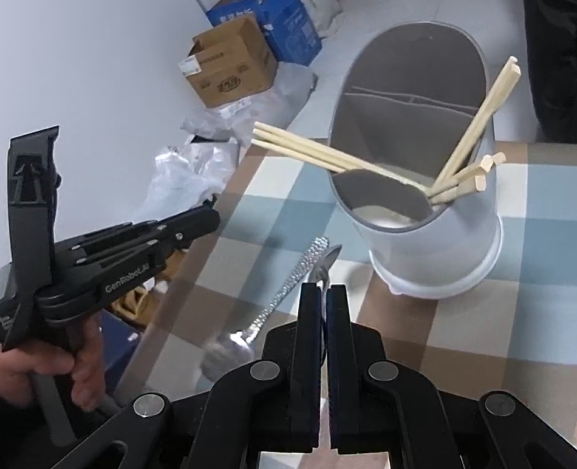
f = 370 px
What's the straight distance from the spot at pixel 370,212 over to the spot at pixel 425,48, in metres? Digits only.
0.114
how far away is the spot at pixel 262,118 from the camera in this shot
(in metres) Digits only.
1.117
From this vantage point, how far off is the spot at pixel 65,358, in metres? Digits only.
0.193
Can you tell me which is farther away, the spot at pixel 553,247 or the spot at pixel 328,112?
spot at pixel 328,112
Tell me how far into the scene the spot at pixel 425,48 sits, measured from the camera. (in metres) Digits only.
0.207
